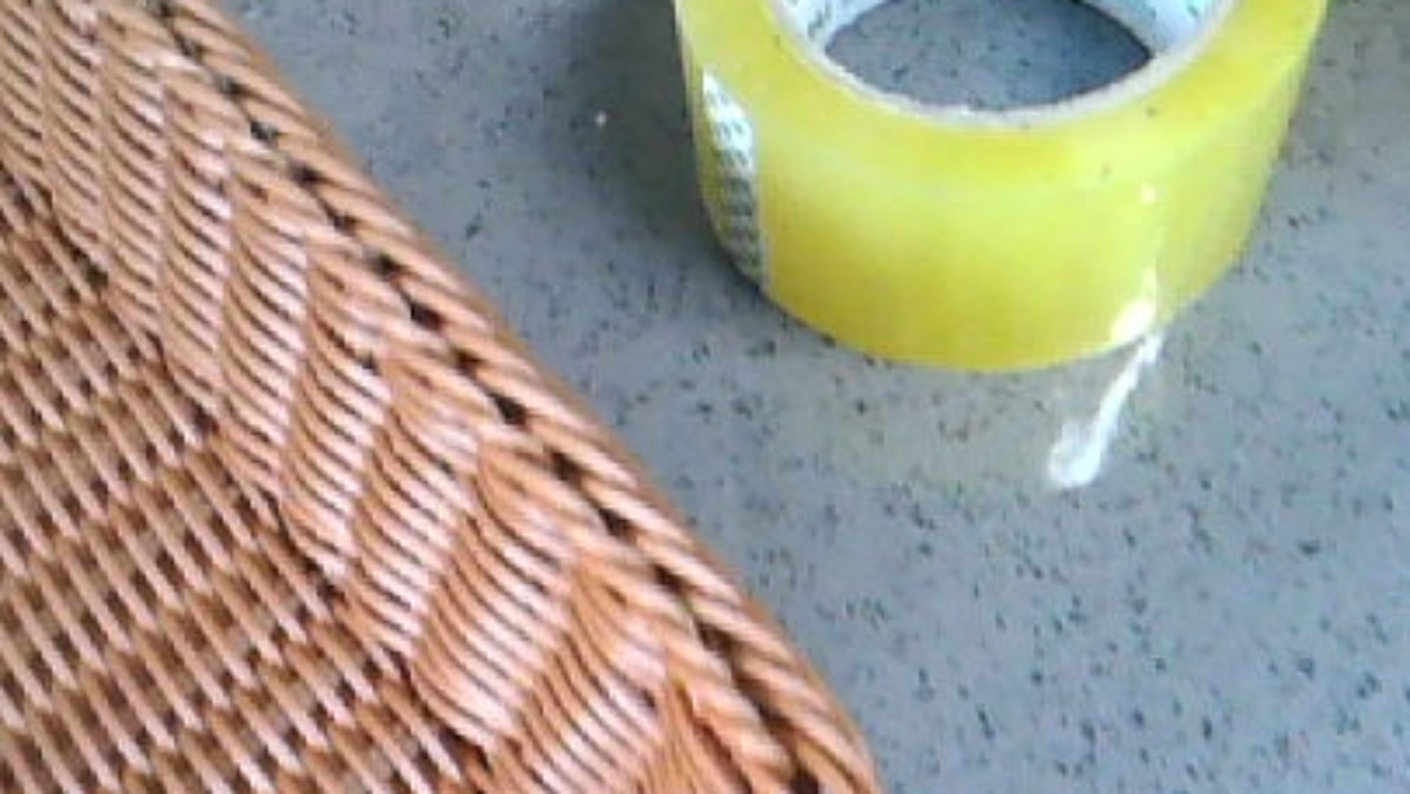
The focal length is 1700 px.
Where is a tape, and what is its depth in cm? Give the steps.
Pixel: (955, 238)
Endpoints: (691, 104), (1293, 104)
Span in the image = 1293 - 691 = 602 px
Physical span ≈ 10.0 cm
Depth = focal length · physical span / span in the image = 1700 · 10.0 / 602 = 28.2 cm
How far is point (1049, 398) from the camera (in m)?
0.306
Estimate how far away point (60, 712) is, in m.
0.275
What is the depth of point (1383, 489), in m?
0.291
